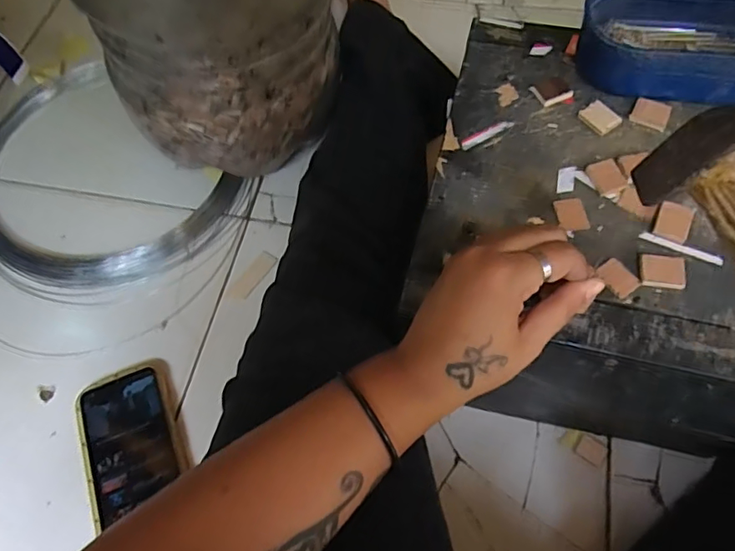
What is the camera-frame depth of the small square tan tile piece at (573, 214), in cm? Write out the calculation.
Edges: (566, 198), (576, 231)
Physical size parallel to the image plane ≈ 2.3 cm
Size in the image = √((576 - 566)² + (231 - 198)²) = 34 px
Focal length ≈ 530 px
Depth = focal length × physical size / size in the image = 530 × 2.3 / 34 = 35.9 cm
